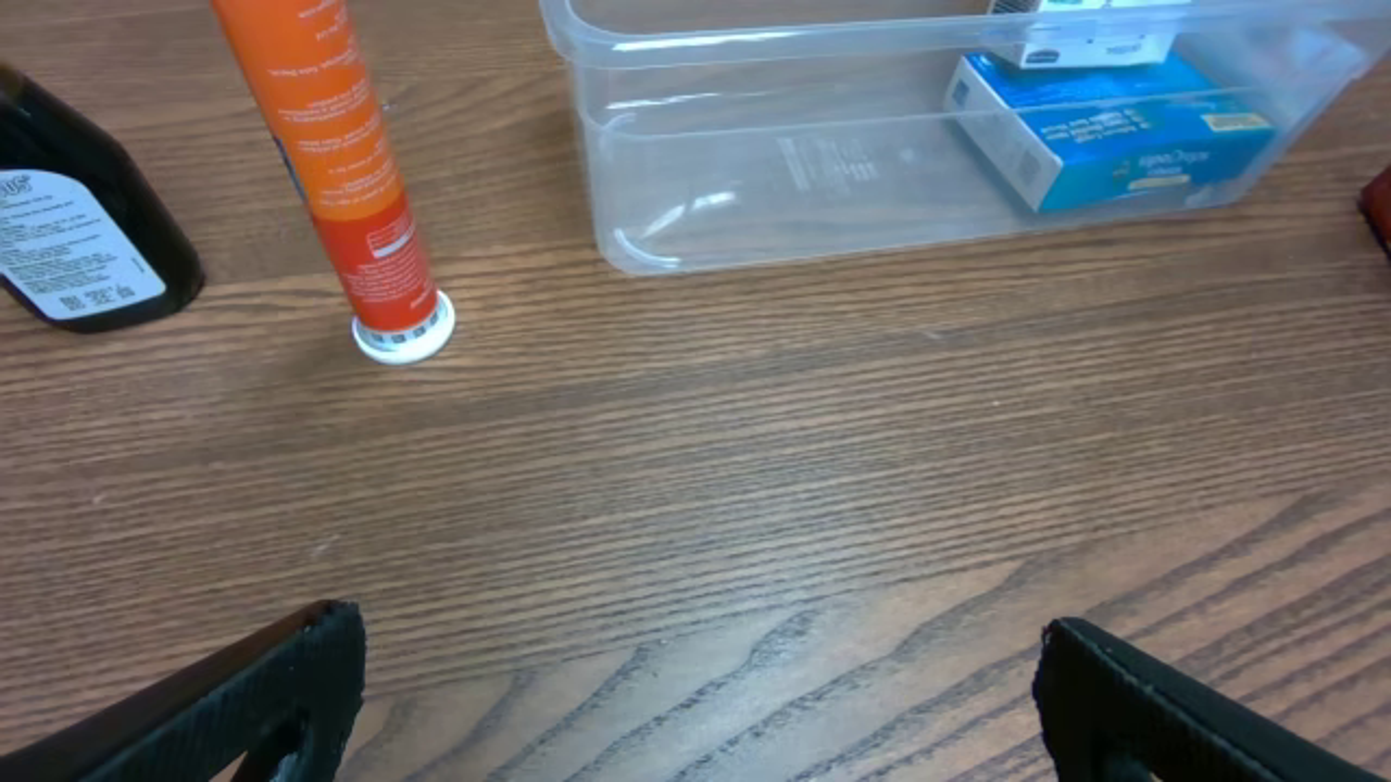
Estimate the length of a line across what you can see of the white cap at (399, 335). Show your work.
Real span ≈ 3.2 cm
Edge pixels: (362, 347), (455, 318)
Span in the image = √((455 - 362)² + (347 - 318)²) = 97 px
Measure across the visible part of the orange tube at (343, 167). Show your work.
Real span ≈ 2.6 cm
Edge pixels: (298, 187), (390, 148)
Span in the image = √((390 - 298)² + (187 - 148)²) = 100 px
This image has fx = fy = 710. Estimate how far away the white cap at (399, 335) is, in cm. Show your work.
Depth = focal length · real span / span in the image = 710 · 3.2 / 97 = 23.4 cm
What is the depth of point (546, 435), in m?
0.229
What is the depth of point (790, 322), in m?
0.263
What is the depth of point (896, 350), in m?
0.257
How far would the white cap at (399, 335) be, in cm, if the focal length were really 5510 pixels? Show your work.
Depth = focal length · real span / span in the image = 5510 · 3.2 / 97 = 181.8 cm
